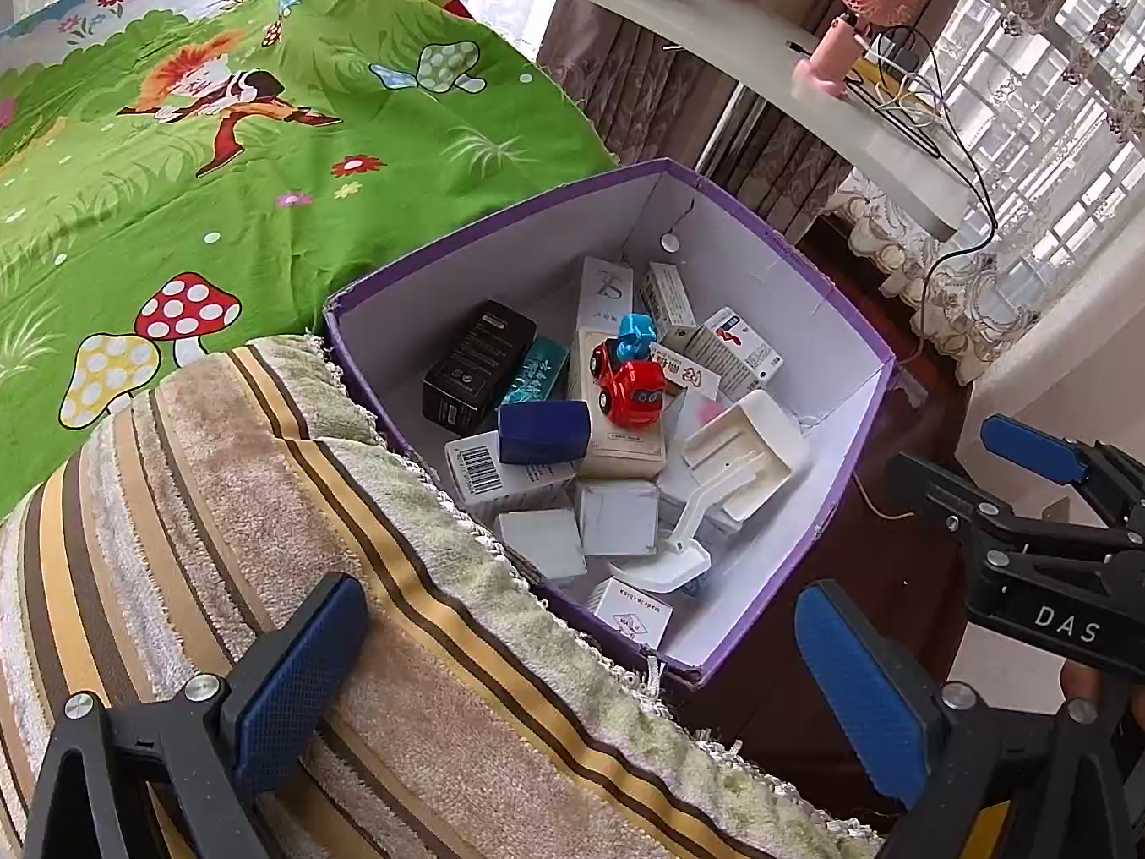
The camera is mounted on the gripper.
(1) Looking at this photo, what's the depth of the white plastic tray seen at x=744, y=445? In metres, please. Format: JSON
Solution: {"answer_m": 0.337}
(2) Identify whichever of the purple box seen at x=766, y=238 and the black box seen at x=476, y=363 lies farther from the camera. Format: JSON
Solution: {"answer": "purple box"}
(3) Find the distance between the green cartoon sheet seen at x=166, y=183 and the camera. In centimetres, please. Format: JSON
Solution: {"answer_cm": 23.7}
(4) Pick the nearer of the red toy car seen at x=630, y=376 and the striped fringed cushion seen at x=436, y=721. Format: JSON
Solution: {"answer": "striped fringed cushion"}
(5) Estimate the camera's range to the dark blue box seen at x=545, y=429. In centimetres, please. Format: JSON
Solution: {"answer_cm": 26.7}
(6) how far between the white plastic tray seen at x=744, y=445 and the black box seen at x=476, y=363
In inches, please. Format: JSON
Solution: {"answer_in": 7.2}
